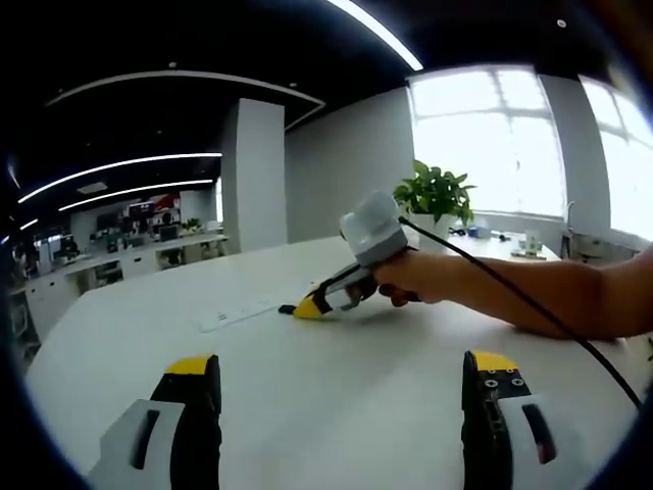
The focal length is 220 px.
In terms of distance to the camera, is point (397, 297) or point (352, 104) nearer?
point (397, 297)

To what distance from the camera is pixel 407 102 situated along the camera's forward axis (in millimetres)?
2018

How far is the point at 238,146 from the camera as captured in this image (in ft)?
6.588

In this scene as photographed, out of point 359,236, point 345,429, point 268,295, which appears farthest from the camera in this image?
point 268,295

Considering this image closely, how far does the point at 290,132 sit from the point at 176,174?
3508mm

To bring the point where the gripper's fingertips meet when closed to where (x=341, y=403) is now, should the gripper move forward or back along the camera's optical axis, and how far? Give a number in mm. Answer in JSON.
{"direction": "forward", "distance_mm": 24}

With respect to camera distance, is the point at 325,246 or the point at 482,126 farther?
the point at 482,126

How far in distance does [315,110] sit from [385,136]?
1164mm

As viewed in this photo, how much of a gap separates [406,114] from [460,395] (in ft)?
9.055

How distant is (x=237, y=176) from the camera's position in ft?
6.861

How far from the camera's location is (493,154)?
5.275 ft

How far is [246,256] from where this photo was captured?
0.773 meters

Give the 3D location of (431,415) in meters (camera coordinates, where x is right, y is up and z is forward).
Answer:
(0.073, -0.122, 0.122)

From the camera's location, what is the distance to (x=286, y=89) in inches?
83.87

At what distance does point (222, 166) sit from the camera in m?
2.291

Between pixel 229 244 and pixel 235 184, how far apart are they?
0.768 meters

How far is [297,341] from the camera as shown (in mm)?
244

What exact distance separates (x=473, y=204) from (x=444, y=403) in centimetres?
234.3

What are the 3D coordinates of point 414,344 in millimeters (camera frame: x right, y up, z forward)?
(89, -99, 221)

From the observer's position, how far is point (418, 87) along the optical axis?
191.3 centimetres

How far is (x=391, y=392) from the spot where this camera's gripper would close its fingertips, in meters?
0.088

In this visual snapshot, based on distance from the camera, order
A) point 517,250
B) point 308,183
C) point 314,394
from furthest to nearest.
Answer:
point 308,183 → point 517,250 → point 314,394

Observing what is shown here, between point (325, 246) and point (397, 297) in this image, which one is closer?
point (397, 297)

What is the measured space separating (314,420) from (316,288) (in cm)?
18.8

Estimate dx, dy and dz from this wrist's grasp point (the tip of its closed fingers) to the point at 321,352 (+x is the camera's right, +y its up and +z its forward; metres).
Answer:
(-0.013, -0.054, 0.096)

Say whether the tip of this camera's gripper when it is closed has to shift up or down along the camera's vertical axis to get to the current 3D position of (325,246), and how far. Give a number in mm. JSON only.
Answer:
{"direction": "up", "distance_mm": 94}

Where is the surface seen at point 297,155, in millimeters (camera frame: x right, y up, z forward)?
(-658, 1714, 3334)
